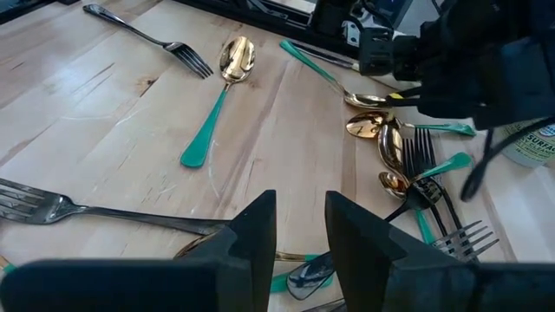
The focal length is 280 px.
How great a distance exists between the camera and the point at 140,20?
38.8 cm

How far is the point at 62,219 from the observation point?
0.636ft

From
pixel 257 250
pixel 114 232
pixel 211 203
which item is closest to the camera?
pixel 257 250

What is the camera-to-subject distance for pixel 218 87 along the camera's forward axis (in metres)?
0.329

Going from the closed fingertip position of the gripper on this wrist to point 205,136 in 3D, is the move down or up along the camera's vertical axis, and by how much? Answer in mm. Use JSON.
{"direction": "up", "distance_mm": 36}

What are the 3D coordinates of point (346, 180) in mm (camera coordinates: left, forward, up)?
(-69, 279, -26)

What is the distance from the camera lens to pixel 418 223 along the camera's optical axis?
264 millimetres

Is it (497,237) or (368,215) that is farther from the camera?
(497,237)

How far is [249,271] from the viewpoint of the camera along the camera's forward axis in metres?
0.051

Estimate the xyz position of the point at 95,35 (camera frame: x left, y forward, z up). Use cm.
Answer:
(22.2, 34.3, 14.7)

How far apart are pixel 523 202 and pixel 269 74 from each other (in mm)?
338

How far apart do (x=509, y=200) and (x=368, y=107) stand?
18.9 cm

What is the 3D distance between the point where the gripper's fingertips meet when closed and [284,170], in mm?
161

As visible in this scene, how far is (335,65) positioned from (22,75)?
0.377 metres

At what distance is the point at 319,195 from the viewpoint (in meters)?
0.260

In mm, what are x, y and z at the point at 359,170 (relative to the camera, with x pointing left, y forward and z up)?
(-86, 293, -16)

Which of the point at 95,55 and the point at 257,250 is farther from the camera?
the point at 95,55

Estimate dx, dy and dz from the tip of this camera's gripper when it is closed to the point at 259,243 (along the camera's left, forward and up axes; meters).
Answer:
(0.014, -0.044, -0.002)

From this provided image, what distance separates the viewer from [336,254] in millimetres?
91

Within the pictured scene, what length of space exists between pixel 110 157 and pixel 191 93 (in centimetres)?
11.3

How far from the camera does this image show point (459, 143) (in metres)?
0.369

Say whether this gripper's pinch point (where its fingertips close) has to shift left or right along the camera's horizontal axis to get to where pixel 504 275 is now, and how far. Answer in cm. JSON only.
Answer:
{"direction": "right", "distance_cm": 1.8}

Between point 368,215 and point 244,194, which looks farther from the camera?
point 244,194

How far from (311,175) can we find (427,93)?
16.6 centimetres

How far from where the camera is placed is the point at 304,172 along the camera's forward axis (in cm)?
27.3

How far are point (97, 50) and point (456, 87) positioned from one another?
393mm

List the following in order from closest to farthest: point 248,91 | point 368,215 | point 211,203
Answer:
point 368,215
point 211,203
point 248,91
